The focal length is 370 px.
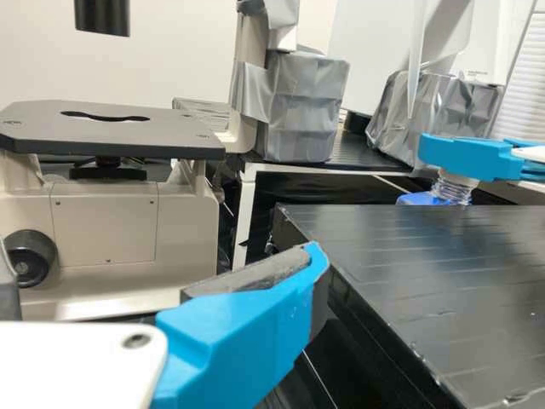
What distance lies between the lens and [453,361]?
0.499 feet

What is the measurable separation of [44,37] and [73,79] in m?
0.105

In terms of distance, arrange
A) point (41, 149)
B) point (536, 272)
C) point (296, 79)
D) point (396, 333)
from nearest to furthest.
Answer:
point (396, 333)
point (536, 272)
point (41, 149)
point (296, 79)

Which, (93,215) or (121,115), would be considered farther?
(121,115)

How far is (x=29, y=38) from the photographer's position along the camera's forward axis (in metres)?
0.867

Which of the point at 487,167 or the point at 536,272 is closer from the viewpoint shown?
the point at 536,272

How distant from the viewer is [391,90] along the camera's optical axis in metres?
0.518

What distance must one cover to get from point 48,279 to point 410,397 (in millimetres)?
342

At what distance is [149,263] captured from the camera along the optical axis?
1.282 ft

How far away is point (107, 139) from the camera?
12.16 inches

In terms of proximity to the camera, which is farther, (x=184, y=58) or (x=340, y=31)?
(x=184, y=58)

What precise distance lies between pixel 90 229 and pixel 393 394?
0.305m

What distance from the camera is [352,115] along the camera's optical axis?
25.60 inches

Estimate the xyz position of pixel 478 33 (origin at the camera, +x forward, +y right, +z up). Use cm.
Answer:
(44.8, 24.5, 20.4)

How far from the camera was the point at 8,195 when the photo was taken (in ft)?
1.070

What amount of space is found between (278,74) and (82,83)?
756 millimetres

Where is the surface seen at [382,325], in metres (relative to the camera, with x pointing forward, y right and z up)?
(0.173, 0.051, -0.056)

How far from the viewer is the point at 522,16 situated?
0.422m

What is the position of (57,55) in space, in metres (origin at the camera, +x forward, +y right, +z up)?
(0.894, -0.511, 0.355)

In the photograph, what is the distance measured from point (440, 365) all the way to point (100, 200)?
0.314 meters

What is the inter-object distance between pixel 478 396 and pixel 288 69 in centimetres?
31.5

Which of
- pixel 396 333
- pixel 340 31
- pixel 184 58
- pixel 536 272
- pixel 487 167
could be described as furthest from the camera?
pixel 184 58

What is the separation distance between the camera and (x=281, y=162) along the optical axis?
1.335 feet
